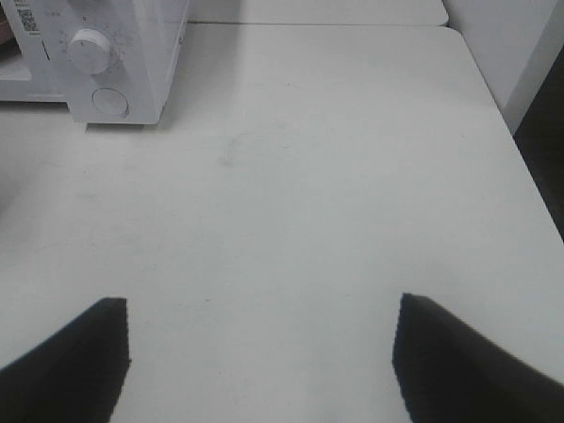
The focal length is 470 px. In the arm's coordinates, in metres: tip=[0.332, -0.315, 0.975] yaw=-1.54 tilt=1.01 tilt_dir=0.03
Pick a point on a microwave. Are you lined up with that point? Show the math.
Microwave: at (141, 46)
Where the gripper would land if lowered vertically: below the image
Error right in the image ≈ -0.108 m
Error up in the image ≈ 0.341 m
Image right, in the arm's axes = (cos(yaw), sin(yaw)) = (cos(-1.54), sin(-1.54)) = (0.031, -1.000)
Image up, in the arm's axes = (-sin(yaw), cos(yaw)) = (1.000, 0.031)
Move = error right × image right + error up × image up = -0.108 × (0.031, -1.000) + 0.341 × (1.000, 0.031) = (0.338, 0.119) m
New position = tip + move = (0.332, -0.315) + (0.338, 0.119) = (0.670, -0.196) m
Distance to move = √(0.338² + 0.119²) = 0.358 m
Lined up (within 0.02 m)? 0.358 ≥ 0.02, so no
